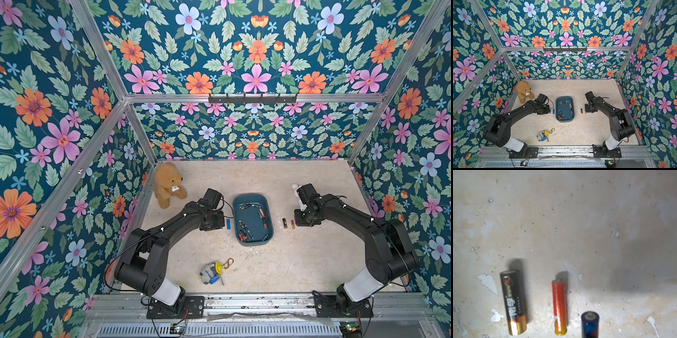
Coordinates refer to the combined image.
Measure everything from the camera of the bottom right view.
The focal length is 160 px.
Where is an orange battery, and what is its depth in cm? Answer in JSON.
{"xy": [560, 307], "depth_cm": 12.7}
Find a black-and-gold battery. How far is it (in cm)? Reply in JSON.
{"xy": [513, 302], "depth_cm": 12.4}
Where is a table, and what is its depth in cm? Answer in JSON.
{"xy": [672, 246], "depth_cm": 12.4}
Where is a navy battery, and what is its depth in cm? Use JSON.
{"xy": [589, 327], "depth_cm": 8.4}
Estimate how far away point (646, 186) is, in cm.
11.8
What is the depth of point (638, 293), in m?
0.132
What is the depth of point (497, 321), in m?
0.142
